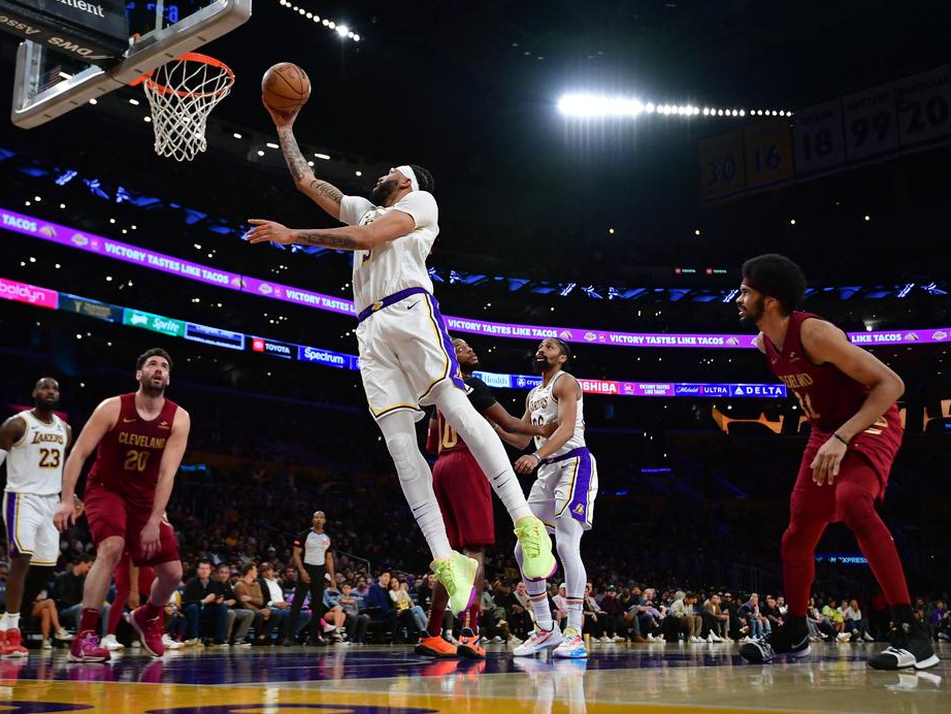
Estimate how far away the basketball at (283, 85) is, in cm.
477.7
